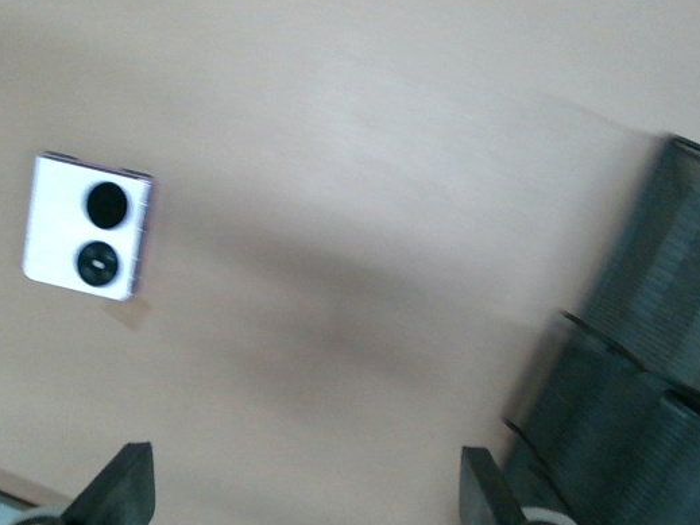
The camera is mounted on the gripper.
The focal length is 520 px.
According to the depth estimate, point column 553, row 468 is 30.5 cm from the camera.
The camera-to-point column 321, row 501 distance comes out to 38.7 cm.
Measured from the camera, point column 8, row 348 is 37.5 cm away.
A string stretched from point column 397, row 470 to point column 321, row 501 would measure 6.2 cm.
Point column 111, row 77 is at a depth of 34.5 cm.
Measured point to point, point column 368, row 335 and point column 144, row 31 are 25.2 cm apart.
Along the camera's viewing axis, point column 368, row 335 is 36.8 cm out.
